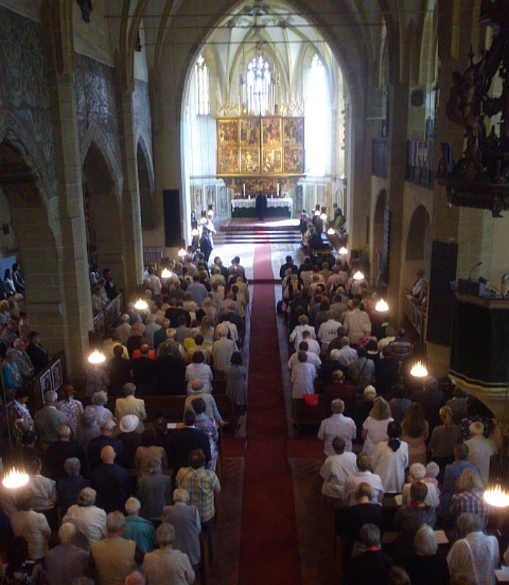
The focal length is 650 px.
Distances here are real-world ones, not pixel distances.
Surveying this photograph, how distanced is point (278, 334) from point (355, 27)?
11.3m

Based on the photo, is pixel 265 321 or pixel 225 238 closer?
pixel 265 321

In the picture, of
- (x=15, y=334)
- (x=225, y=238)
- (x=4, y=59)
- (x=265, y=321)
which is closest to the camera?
(x=4, y=59)

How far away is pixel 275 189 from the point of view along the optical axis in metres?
34.0

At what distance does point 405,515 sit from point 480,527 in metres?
0.72

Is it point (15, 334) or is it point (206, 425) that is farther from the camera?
point (15, 334)

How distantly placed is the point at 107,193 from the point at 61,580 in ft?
42.4

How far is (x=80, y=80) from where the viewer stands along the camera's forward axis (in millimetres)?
14039

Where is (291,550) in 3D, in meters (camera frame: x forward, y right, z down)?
(7.96, 0.45, 3.18)

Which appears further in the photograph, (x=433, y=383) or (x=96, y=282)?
(x=96, y=282)

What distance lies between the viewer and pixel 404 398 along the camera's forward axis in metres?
9.20

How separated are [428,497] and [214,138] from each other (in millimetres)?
31384

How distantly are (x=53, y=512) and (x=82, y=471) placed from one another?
0.94 metres

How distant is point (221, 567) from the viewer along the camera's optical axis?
301 inches

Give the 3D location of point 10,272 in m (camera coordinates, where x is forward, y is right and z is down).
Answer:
(18.92, -7.14, -0.59)

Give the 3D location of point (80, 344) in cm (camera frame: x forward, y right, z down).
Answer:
(1343, -361, 109)

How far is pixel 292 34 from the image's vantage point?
33.4 metres

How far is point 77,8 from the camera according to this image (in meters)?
14.2

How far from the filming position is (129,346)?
39.7ft

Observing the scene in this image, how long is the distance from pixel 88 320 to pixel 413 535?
29.9 feet

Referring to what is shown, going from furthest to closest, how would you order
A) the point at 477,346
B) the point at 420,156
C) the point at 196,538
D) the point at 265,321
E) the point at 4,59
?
the point at 265,321, the point at 420,156, the point at 4,59, the point at 477,346, the point at 196,538

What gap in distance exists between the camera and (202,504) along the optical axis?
7.18 meters

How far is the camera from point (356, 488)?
22.5 ft
